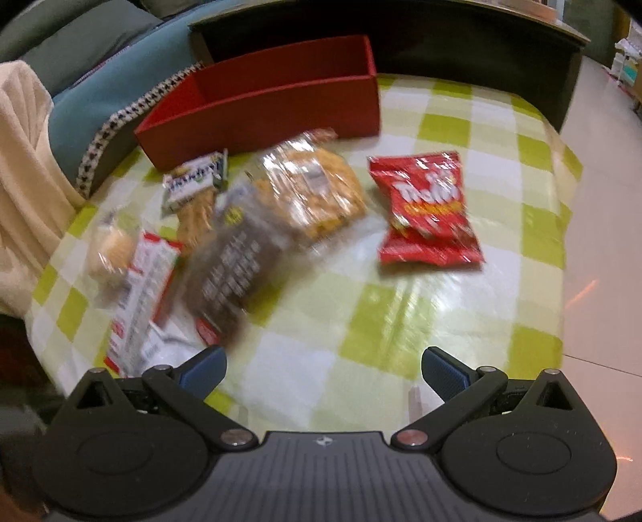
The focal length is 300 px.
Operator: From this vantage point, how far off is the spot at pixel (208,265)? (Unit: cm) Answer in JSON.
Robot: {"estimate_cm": 21.6}
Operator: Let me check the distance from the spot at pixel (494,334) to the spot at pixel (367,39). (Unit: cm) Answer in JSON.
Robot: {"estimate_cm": 37.3}
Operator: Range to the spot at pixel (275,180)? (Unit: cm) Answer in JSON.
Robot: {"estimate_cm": 21.5}
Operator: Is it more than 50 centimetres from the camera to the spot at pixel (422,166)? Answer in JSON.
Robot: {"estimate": false}
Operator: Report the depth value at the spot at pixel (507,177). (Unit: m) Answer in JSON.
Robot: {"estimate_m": 0.230}
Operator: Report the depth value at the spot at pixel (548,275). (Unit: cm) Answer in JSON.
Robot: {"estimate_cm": 18.3}
